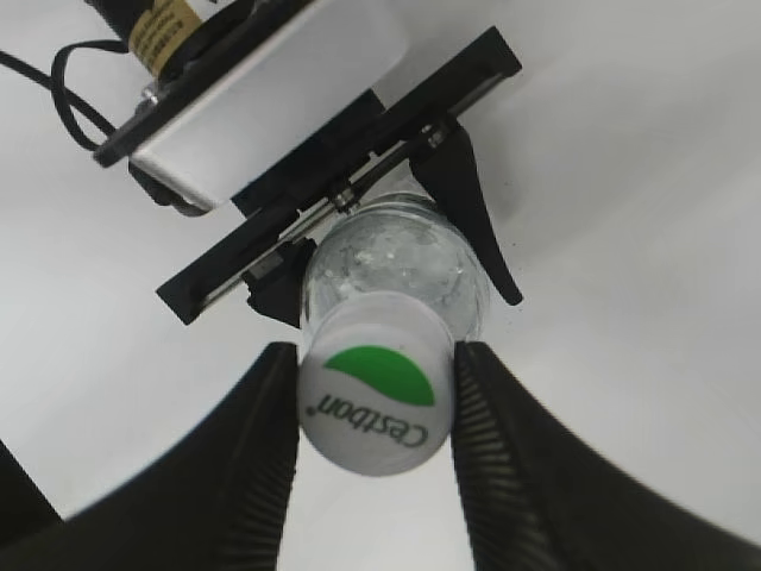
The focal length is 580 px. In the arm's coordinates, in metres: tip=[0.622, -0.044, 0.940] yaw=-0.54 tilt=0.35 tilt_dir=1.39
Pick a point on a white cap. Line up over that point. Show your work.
White cap: at (376, 402)
Going straight down, the gripper lands at: (377, 386)
Error right in the image: about 0.002 m
Error up in the image: about 0.004 m
Image right, in the arm's axes = (cos(yaw), sin(yaw)) = (cos(-0.54), sin(-0.54)) = (0.858, -0.514)
Image up, in the arm's axes = (-sin(yaw), cos(yaw)) = (0.514, 0.858)
Move = error right * image right + error up * image up = 0.002 * (0.858, -0.514) + 0.004 * (0.514, 0.858) = (0.004, 0.002) m
Target = tip + move = (0.622, -0.044) + (0.004, 0.002) = (0.626, -0.042) m
Distance to move = sqrt(0.004^2 + 0.002^2) = 0.004 m
Already lined up (within 0.02 m)? 0.004 < 0.02, so yes
